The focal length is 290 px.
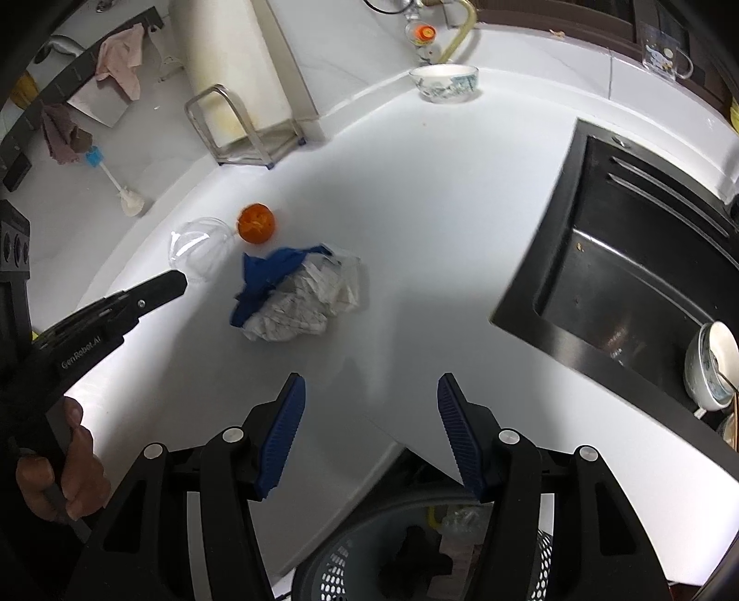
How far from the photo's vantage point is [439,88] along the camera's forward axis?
330mm

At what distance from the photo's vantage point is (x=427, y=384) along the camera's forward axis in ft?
0.55

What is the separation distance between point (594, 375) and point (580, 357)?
0.051 feet

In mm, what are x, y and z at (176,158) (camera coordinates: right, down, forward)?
(-387, -311, 402)

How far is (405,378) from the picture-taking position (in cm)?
17.2

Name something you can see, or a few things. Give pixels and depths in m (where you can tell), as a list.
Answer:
- grey trash basket (342, 568)
- paper (300, 301): 0.173 m
- black sink (623, 258)
- bowl (711, 370)

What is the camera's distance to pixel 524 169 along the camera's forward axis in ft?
0.80

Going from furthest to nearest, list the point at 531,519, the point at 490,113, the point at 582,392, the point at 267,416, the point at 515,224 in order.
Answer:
the point at 490,113 → the point at 515,224 → the point at 582,392 → the point at 267,416 → the point at 531,519

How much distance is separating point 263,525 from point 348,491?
2.69 inches

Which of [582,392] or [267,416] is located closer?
[267,416]

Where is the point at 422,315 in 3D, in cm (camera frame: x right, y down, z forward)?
(3.5, 0.0, 19.1)

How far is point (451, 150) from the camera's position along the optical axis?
0.936ft

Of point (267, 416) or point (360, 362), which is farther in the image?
point (360, 362)

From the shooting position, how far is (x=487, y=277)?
0.630ft

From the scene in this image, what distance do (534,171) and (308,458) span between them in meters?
0.33

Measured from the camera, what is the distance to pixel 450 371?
0.17 metres

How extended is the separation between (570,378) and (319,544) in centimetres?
18.6

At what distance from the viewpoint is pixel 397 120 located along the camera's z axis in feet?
1.19
